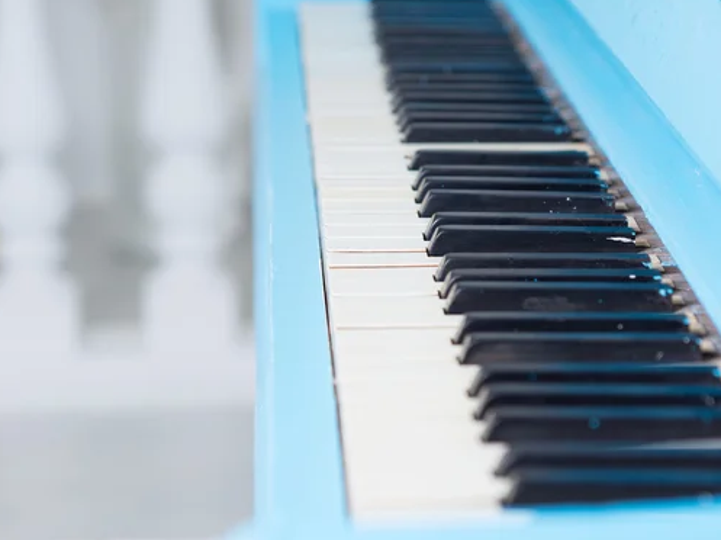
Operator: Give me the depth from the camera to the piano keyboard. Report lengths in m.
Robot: Approximately 1.41 m.
